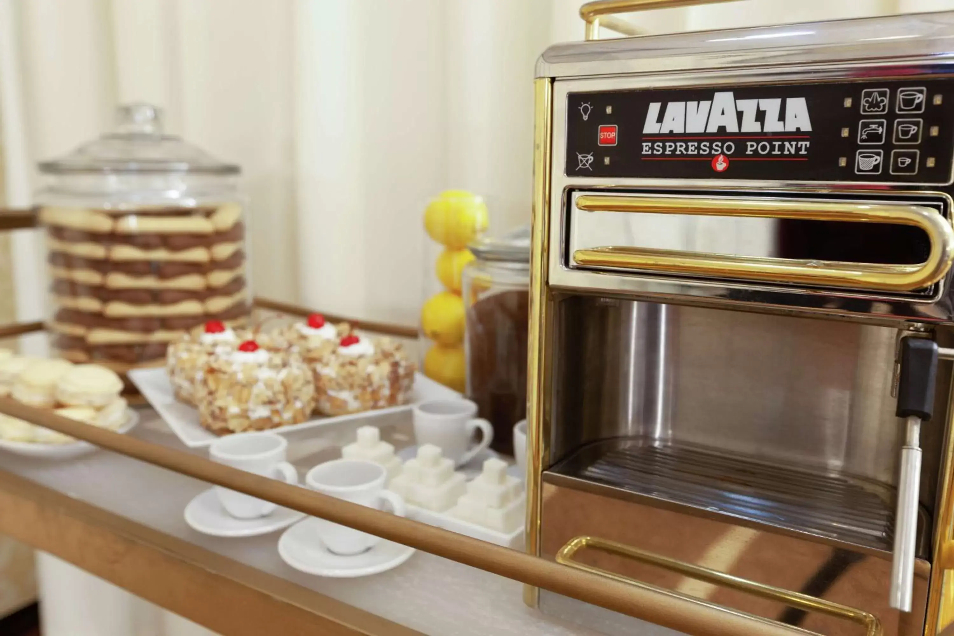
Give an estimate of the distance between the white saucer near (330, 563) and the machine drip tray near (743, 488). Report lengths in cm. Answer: About 30.0cm.
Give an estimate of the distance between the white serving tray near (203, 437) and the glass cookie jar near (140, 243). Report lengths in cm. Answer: About 25.6cm.
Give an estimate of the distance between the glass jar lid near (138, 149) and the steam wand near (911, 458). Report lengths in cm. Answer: About 87.8cm.
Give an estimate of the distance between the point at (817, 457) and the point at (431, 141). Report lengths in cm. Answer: About 63.4cm.
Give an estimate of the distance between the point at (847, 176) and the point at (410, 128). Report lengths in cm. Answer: About 68.9cm.
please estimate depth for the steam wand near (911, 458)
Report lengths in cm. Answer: About 61.3cm.
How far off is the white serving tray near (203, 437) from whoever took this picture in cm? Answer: About 97.6cm.
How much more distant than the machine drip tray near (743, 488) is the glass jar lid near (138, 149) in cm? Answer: About 45.6cm.
